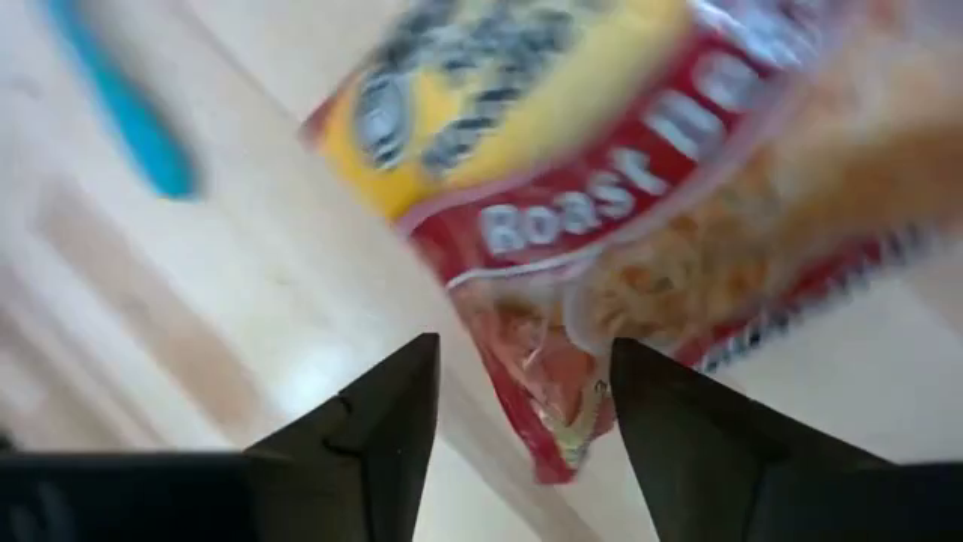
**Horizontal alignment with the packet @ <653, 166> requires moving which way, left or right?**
Going by the photo, right.

